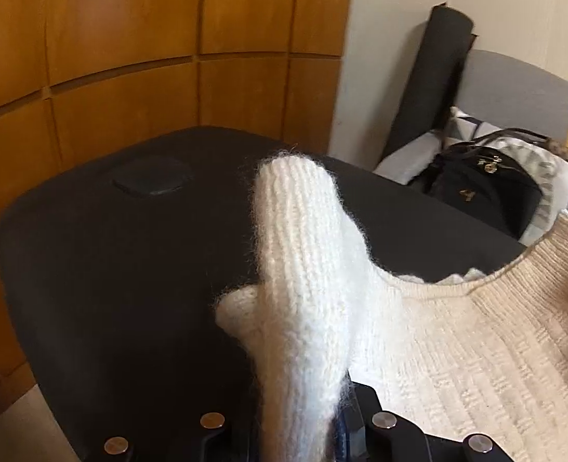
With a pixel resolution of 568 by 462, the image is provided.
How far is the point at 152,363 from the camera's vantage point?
0.740ft

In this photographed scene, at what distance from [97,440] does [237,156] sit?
496 millimetres

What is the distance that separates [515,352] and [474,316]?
5.0 centimetres

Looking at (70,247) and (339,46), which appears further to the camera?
(339,46)

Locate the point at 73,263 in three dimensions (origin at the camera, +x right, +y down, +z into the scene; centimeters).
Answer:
(-24.9, 2.9, 31.7)

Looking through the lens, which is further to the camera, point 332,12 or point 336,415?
point 332,12

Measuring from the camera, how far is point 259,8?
0.765 m

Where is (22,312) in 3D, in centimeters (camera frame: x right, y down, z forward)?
(-28.6, 7.4, 25.1)

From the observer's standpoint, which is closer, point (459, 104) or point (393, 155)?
point (393, 155)

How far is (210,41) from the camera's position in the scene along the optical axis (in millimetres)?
701

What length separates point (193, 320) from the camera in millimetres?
266

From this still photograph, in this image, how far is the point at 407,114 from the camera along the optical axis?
0.987m

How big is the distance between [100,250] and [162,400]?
0.215 metres

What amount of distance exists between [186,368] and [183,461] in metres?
0.183

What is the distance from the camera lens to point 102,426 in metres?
0.174

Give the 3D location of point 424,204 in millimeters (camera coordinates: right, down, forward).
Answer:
(219, -47, 465)

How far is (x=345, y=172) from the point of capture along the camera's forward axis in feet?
1.763

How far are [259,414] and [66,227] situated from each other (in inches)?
16.66

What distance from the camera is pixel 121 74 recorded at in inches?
21.96

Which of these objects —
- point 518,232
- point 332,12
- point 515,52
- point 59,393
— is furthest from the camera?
point 332,12

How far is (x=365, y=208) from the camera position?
44.1 centimetres

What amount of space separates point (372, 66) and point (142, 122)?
3.200 feet

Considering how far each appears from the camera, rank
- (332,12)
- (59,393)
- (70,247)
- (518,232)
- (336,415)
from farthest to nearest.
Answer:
(332,12)
(518,232)
(70,247)
(59,393)
(336,415)
